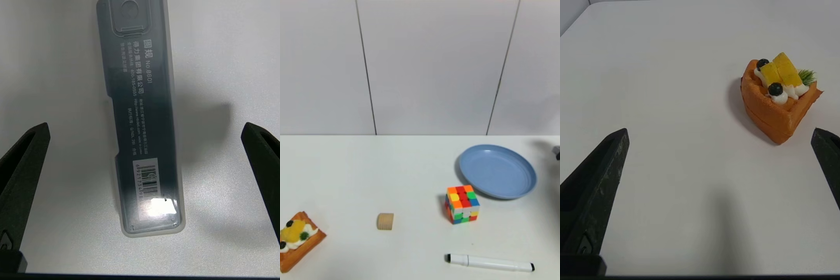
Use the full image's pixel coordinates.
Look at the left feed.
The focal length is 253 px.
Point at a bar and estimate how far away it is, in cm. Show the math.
Location: (144, 116)
Opposite edges: (114, 118), (172, 113)
Span in pixels = sqrt((172 - 114)^2 + (118 - 113)^2) = 58 px
Physical span ≈ 3.0 cm
Depth = focal length * physical span / span in pixels = 253 * 3.0 / 58 = 13.1 cm
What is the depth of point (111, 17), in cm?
12.2
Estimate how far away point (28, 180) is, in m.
0.093
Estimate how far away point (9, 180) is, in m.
0.086
